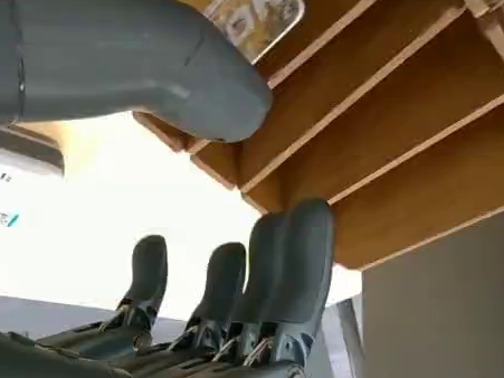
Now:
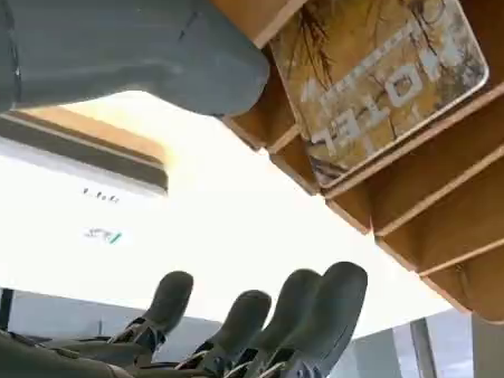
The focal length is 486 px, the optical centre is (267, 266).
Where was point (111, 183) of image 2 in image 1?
[2, 161]
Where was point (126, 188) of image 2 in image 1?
[19, 166]
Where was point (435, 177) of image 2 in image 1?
[286, 128]
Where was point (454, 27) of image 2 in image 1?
out of view
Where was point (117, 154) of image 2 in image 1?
[7, 131]
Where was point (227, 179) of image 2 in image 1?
[126, 159]
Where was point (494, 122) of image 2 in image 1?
[329, 75]
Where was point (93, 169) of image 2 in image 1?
out of view
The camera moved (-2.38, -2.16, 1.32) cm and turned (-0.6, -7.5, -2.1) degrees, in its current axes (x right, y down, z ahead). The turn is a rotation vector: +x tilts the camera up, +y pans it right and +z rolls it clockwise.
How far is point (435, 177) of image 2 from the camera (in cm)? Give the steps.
Same point in image 1: (286, 128)
Lens distortion: small
Corrected for the turn = (286, 128) rotated by (0.6, 7.5, 2.1) degrees = (356, 122)
Parallax in x = 356 - 435 = -79 px
Pixels from centre = 356 - 267 = 89 px
Depth = (focal length × move right - pixels from centre × move ahead) / parallax = (486 × (-2.38) - 89 × 1.32) / (-79) = (-1156.68 - 117.48) / (-79) = -1274.16 / (-79) = 16.1 cm
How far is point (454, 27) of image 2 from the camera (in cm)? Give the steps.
Same point in image 1: out of view, so can't triangulate
Depth ≈ 10.7 cm
